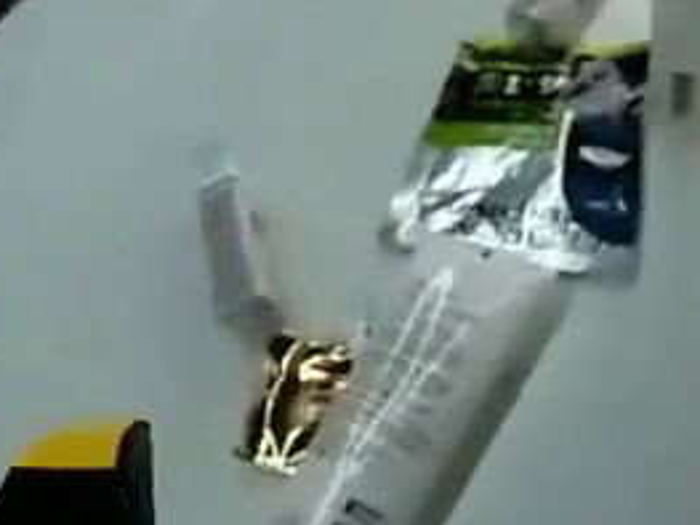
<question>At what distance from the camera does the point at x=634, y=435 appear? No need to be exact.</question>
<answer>18 cm</answer>
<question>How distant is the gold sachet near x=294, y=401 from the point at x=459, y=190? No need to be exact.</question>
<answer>13 cm</answer>
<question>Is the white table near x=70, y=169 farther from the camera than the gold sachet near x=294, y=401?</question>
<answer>yes</answer>
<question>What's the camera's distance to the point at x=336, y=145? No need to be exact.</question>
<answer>32 cm</answer>
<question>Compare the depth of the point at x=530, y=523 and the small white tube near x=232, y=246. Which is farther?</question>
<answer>the small white tube near x=232, y=246</answer>
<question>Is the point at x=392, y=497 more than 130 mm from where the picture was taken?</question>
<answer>yes</answer>
